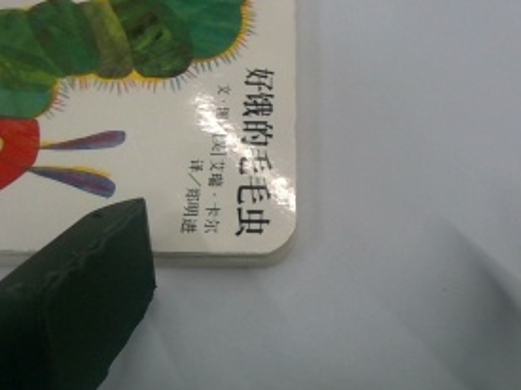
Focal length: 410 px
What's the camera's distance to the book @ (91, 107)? 0.124 metres
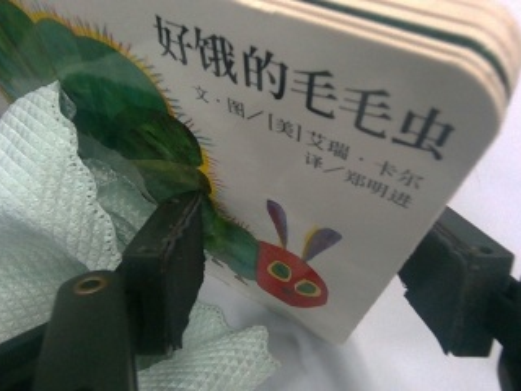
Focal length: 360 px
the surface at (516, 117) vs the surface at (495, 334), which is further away the surface at (516, 117)
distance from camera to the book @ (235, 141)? 0.067 metres
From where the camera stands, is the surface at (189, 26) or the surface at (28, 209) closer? the surface at (189, 26)
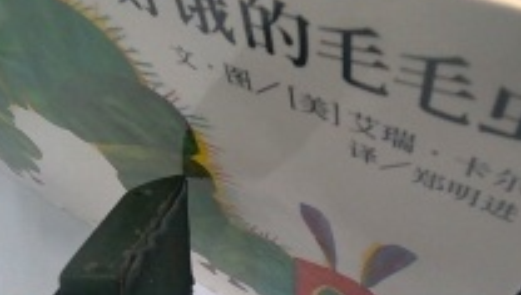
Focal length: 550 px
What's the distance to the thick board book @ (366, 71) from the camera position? 0.054 metres
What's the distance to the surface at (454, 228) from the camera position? 0.065 metres
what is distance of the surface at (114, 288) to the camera 0.068 metres
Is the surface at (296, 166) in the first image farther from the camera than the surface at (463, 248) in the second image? yep
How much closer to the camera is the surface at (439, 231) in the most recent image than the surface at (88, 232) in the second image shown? 0.022 metres
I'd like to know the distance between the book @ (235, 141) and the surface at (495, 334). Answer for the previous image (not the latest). 0.064 metres
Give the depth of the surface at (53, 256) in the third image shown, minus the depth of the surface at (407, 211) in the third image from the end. 0.069 metres
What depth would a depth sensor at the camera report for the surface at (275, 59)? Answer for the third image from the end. 0.129 metres
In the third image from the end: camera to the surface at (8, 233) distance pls 0.108 metres
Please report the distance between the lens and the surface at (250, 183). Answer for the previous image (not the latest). 0.074 metres
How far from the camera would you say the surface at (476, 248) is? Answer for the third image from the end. 0.103 metres
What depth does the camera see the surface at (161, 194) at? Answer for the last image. 0.090 metres
